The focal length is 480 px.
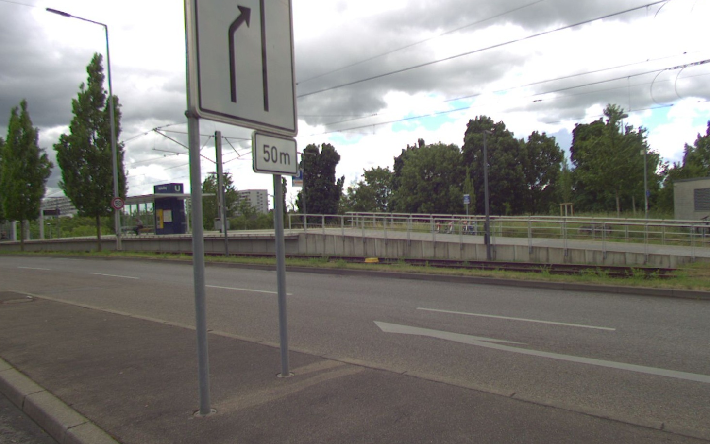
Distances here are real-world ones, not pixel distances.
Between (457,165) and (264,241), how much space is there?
24721mm

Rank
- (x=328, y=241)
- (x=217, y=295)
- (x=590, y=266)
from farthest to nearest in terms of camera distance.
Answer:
(x=328, y=241) → (x=590, y=266) → (x=217, y=295)

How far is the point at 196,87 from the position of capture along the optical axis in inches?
125

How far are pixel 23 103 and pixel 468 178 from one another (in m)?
32.4

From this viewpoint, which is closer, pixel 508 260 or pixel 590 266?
pixel 590 266

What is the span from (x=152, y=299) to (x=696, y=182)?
102 ft

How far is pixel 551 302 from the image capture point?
8.25 m

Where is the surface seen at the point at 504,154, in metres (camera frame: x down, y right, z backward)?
(-5.94, 13.55, -43.48)

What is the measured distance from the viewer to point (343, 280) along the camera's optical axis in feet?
40.2

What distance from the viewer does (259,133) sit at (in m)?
3.96

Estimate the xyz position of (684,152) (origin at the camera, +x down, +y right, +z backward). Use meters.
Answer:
(-5.91, 28.64, -41.44)

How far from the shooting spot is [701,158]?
132 feet

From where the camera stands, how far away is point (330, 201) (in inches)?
2248

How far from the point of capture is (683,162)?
41.6 metres

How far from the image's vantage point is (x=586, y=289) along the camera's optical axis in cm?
953

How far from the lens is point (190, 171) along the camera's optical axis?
335cm

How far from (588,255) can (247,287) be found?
11073 mm

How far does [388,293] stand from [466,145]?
35.5 metres

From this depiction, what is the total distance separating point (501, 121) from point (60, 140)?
3574 cm

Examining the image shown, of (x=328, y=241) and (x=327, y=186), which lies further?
(x=327, y=186)

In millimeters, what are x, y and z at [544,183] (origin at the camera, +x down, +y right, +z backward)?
(-3489, 17815, -45067)

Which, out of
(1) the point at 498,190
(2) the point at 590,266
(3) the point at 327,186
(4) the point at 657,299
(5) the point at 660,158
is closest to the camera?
(4) the point at 657,299

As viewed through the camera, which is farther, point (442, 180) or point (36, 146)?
point (442, 180)
